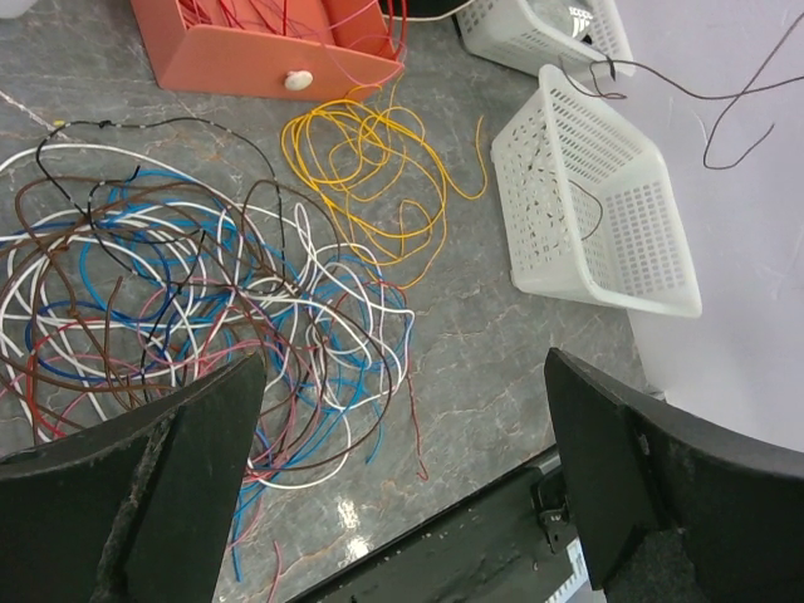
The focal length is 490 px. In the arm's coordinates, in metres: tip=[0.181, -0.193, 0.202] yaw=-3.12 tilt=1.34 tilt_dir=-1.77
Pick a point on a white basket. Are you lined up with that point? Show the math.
White basket: pixel (550, 182)
Where the gripper would land if lowered straight down: (180, 425)
Offset right in the picture ≈ 0.290 m
Offset up in the picture ≈ 0.256 m
Picture right, in the arm's axes = (cos(yaw), sin(yaw)) = (cos(-3.12), sin(-3.12)) = (-1.000, -0.022)
Picture up, in the arm's axes = (-sin(yaw), cos(yaw)) = (0.022, -1.000)
Move = offset right × picture right + offset up × picture up = 0.290 × (-1.000, -0.022) + 0.256 × (0.022, -1.000) = (-0.284, -0.262) m
Target = tip + move = (0.181, -0.193) + (-0.284, -0.262) = (-0.103, -0.455) m
Length of the move = √((-0.284)² + (-0.262)²) = 0.386 m
Lined up (within 0.02 m)? 0.386 ≥ 0.02, so no
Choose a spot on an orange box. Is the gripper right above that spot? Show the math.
Orange box: pixel (219, 59)
Where the gripper would land if lowered straight down: (180, 425)
Offset right in the picture ≈ -0.028 m (as if seen from straight overhead; perspective puts the point's pixel right of the landing spot)
Offset up in the picture ≈ 0.226 m
Picture right, in the arm's axes = (cos(yaw), sin(yaw)) = (cos(-3.12), sin(-3.12)) = (-1.000, -0.022)
Picture up, in the arm's axes = (-sin(yaw), cos(yaw)) = (0.022, -1.000)
Move = offset right × picture right + offset up × picture up = -0.028 × (-1.000, -0.022) + 0.226 × (0.022, -1.000) = (0.033, -0.225) m
Target = tip + move = (0.181, -0.193) + (0.033, -0.225) = (0.214, -0.418) m
Length of the move = √(0.033² + (-0.225)²) = 0.227 m
Lined up (within 0.02 m)? 0.227 ≥ 0.02, so no
